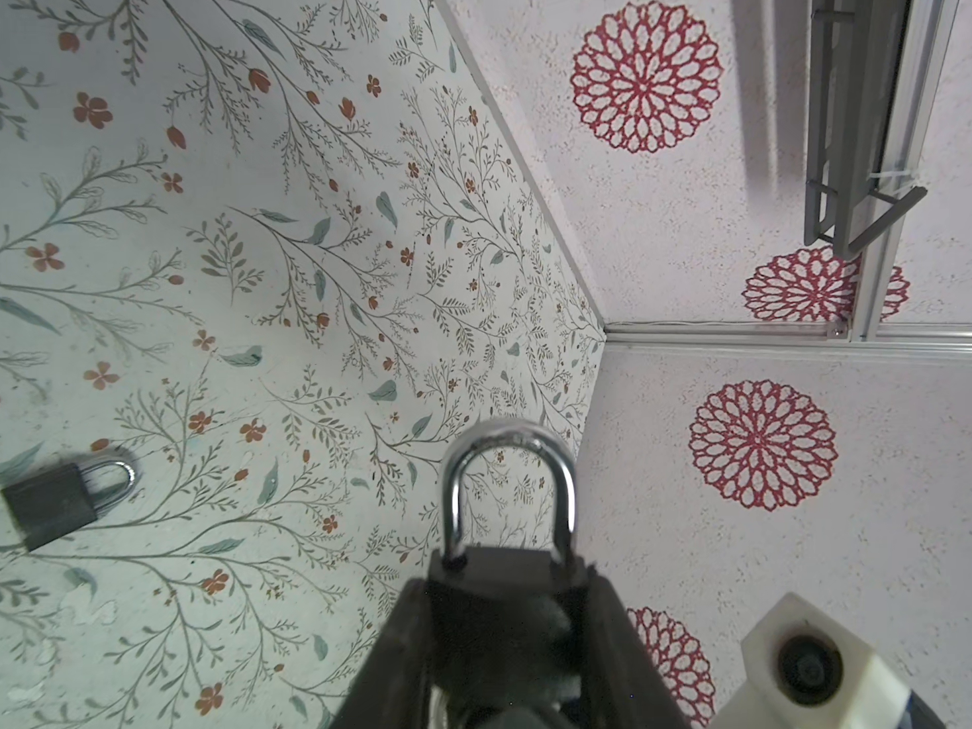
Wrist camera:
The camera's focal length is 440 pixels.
Would getting the lock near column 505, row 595 to the padlock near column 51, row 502 involve moving it closer to the camera or farther from the camera?
Answer: Farther.
Looking at the gripper camera image, is the padlock narrower than 1.7 in?
Answer: Yes.
in this photo, which way does the padlock have to slide to end up at the lock: right or left?
Answer: Right.
